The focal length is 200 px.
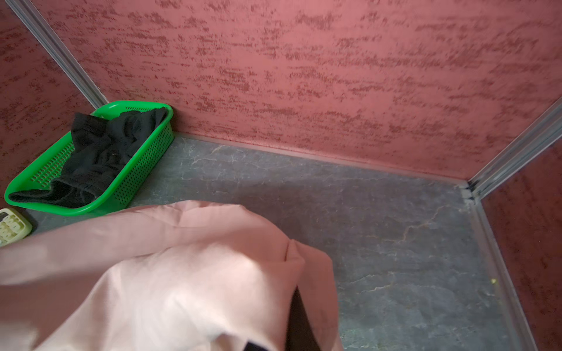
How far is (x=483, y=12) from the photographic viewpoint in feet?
0.982

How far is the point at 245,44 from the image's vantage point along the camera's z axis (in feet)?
1.399

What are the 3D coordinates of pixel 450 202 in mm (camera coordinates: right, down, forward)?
(417, 73, 475)

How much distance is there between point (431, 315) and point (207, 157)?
0.626 metres

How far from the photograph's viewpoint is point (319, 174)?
55.2cm

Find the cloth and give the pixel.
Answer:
(182, 273)

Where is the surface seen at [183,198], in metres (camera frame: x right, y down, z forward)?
(-0.252, 0.072, 0.532)

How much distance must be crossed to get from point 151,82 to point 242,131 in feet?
0.968

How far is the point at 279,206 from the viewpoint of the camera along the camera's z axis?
0.500 m

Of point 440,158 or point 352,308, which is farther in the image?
point 440,158

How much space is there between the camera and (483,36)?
0.319m

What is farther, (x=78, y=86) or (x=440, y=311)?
(x=78, y=86)

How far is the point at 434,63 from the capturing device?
362 mm

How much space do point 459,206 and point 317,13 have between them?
0.513 metres

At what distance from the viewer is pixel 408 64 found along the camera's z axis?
0.374 metres

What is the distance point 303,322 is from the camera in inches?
2.50

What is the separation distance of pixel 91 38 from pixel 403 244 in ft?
3.018

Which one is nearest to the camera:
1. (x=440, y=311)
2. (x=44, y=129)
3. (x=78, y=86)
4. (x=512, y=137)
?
(x=440, y=311)
